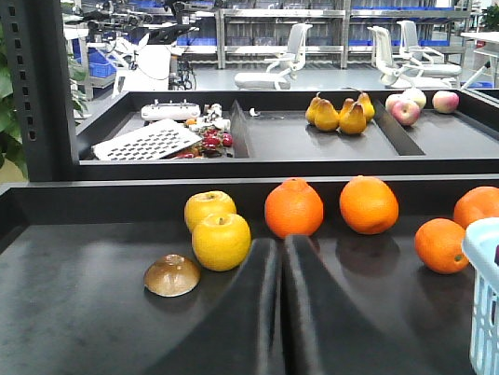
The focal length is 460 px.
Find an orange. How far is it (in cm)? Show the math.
Pixel: (368, 201)
Endpoints: (340, 204), (397, 204)
Apparent size = 397 − 340 = 57 px
Actual size ≈ 9.0 cm
Distance = focal length × actual size / apparent size = 460 × 9.0 / 57 = 72.6 cm
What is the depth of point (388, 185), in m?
0.811
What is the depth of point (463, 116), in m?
1.520
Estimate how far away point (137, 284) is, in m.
0.613
